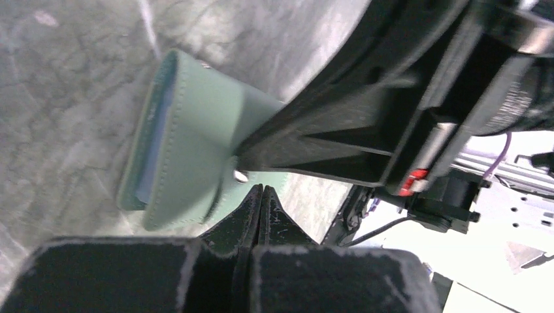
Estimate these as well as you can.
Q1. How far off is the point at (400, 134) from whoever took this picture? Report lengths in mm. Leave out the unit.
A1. 135

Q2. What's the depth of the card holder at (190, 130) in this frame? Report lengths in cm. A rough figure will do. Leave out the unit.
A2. 13

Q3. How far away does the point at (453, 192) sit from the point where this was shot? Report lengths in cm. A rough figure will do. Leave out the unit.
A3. 37

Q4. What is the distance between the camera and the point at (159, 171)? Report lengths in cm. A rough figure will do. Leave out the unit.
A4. 12

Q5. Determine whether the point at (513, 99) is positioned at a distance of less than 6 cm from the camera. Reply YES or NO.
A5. NO

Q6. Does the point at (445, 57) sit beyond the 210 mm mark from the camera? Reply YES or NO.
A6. NO

